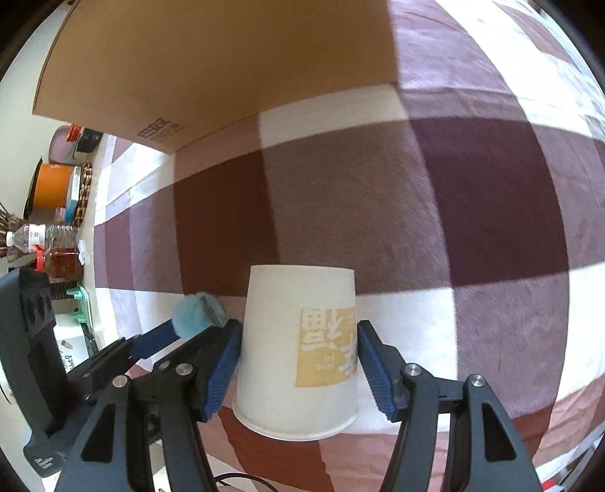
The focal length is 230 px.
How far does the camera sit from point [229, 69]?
approximately 0.096 m

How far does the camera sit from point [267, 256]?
approximately 0.148 m

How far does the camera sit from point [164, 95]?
approximately 0.102 m

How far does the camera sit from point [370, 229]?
approximately 0.124 m

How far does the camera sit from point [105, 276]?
approximately 0.257 m

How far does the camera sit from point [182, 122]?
approximately 0.141 m

